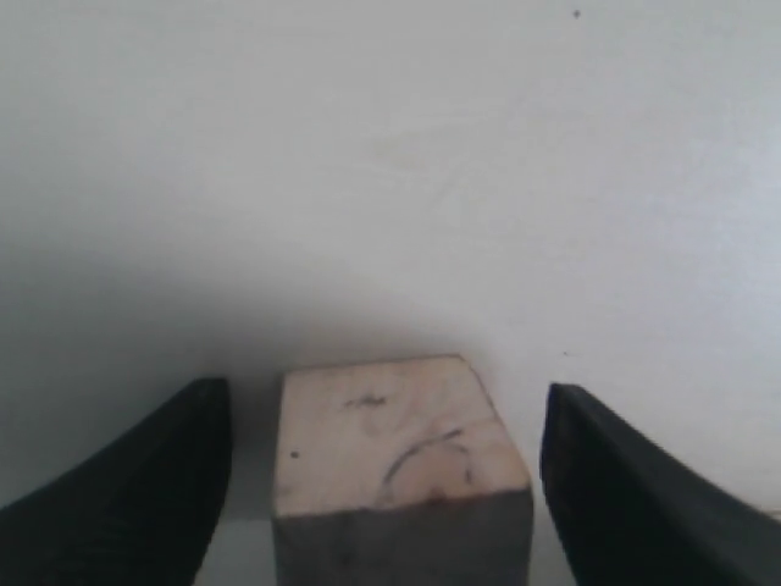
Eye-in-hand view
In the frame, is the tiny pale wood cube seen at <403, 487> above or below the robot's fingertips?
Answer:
below
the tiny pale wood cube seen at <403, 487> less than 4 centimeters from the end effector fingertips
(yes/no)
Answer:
yes
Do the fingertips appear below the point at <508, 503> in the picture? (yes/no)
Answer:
no
